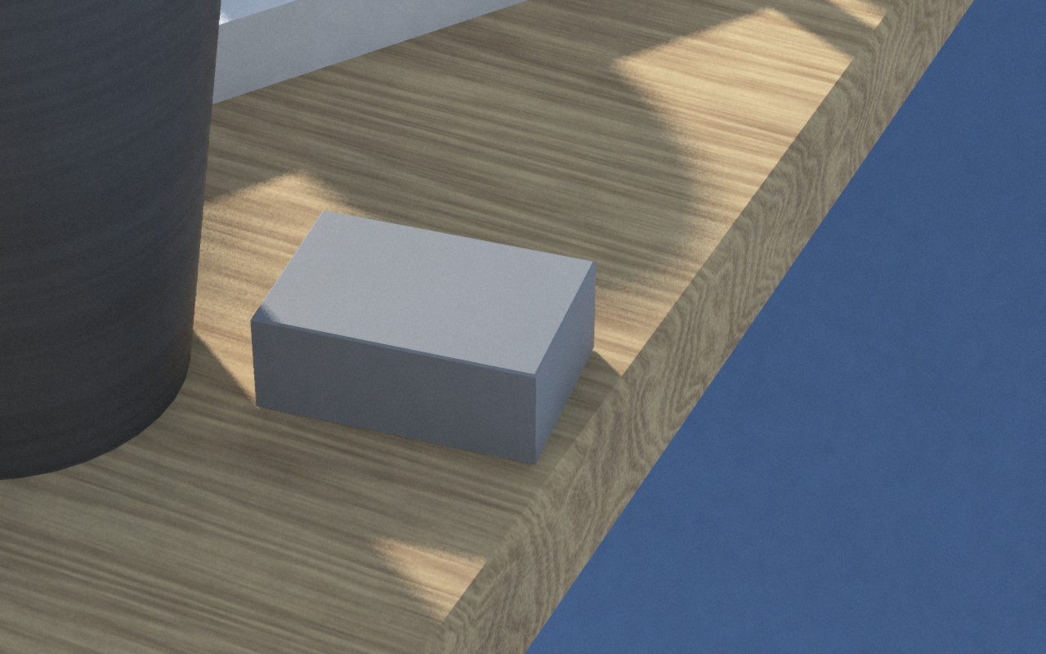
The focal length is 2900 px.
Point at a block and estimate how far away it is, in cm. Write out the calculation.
Position in the image: (425, 335)
Edge pixels: (263, 300), (583, 367)
Size in pixels = sqrt((583 - 263)^2 + (367 - 300)^2) = 327 px
Actual size: about 5.6 cm
Depth = focal length * actual size / size in pixels = 2900 * 5.6 / 327 = 49.7 cm
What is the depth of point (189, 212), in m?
0.47
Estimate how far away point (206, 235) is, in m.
0.53
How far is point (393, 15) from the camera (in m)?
0.58
